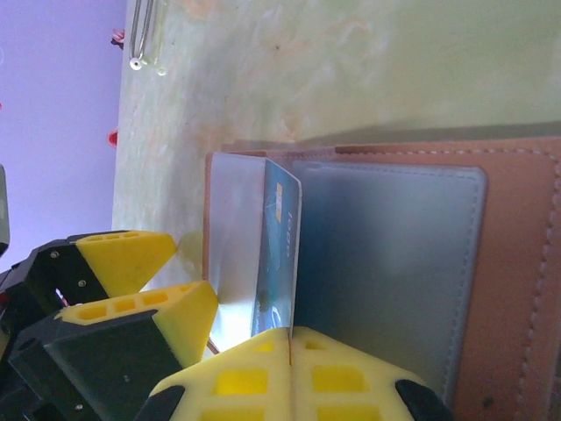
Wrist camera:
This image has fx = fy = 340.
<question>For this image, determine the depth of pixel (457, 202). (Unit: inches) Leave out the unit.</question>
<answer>2.9</answer>
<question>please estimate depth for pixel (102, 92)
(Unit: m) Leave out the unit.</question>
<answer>0.597</answer>
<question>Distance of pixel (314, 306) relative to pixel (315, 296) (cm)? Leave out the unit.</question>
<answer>0.4</answer>
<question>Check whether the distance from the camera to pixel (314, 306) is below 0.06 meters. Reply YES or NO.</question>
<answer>NO.</answer>
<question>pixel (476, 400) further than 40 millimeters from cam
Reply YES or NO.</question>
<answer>YES.</answer>
